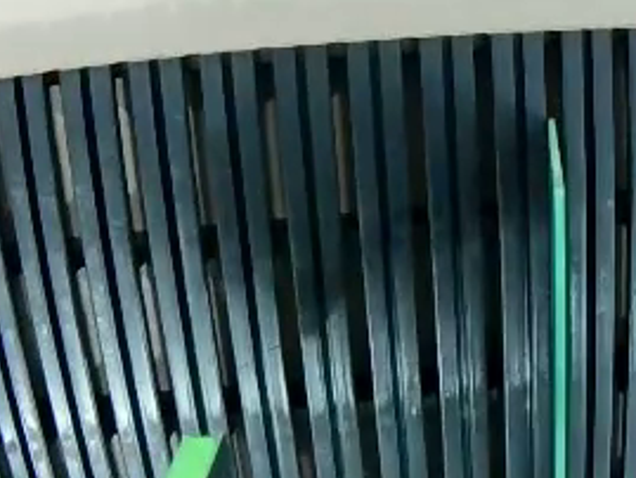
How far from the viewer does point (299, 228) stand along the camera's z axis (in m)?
0.192

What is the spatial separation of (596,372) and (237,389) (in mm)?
89

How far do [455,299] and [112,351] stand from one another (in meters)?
0.083

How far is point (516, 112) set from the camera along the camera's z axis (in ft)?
0.612

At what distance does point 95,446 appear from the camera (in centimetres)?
20.5

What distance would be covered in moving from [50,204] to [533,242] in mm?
112

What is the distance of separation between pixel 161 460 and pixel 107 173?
72mm

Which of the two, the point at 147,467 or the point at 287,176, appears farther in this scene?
the point at 147,467

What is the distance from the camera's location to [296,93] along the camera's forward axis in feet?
0.600

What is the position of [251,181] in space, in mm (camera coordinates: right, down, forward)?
(-15, -13, 188)

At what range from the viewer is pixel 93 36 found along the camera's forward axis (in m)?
0.198

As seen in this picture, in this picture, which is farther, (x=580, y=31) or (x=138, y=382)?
(x=138, y=382)

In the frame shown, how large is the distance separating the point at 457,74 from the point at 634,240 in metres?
0.059

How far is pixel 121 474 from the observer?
21.1cm

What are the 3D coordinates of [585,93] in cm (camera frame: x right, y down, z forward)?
(6.1, -3.4, 18.5)

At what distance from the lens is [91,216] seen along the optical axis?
190mm

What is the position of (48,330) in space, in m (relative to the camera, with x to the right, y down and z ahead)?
(-0.066, 0.022, 0.197)

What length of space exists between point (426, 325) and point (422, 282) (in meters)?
0.011

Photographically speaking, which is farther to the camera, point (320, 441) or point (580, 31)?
point (320, 441)

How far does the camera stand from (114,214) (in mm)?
189

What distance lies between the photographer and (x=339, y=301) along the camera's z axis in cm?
19.7
